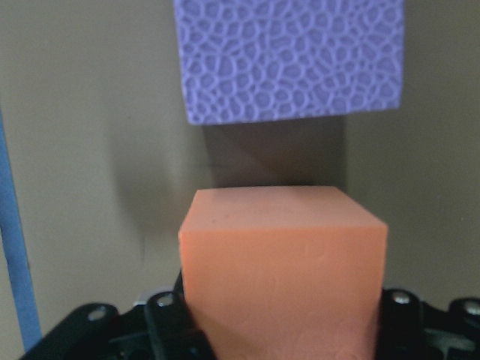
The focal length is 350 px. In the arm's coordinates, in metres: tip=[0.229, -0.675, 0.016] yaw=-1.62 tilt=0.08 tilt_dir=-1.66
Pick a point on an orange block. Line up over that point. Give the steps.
Orange block: at (283, 262)
Going straight down, the gripper lands at: (271, 264)
Error right in the image ≈ -0.002 m
Error up in the image ≈ 0.024 m
Image right, in the arm's axes = (cos(yaw), sin(yaw)) = (cos(-1.62), sin(-1.62)) = (-0.049, -0.999)
Image up, in the arm's axes = (-sin(yaw), cos(yaw)) = (0.999, -0.049)
Move = error right * image right + error up * image up = -0.002 * (-0.049, -0.999) + 0.024 * (0.999, -0.049) = (0.024, 0.001) m
Goal = tip + move = (0.229, -0.675) + (0.024, 0.001) = (0.253, -0.674) m
Length of the move = sqrt(0.024^2 + 0.001^2) = 0.024 m
Lined up before the move (within 0.02 m)? 0.024 >= 0.02, so no
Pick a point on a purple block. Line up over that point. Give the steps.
Purple block: at (262, 60)
Going straight down, the gripper lands at: (271, 264)
Error right in the image ≈ -0.008 m
Error up in the image ≈ 0.082 m
Image right, in the arm's axes = (cos(yaw), sin(yaw)) = (cos(-1.62), sin(-1.62)) = (-0.049, -0.999)
Image up, in the arm's axes = (-sin(yaw), cos(yaw)) = (0.999, -0.049)
Move = error right * image right + error up * image up = -0.008 * (-0.049, -0.999) + 0.082 * (0.999, -0.049) = (0.082, 0.004) m
Goal = tip + move = (0.229, -0.675) + (0.082, 0.004) = (0.311, -0.671) m
Length of the move = sqrt(0.082^2 + 0.004^2) = 0.082 m
Lined up before the move (within 0.02 m)? 0.082 >= 0.02, so no
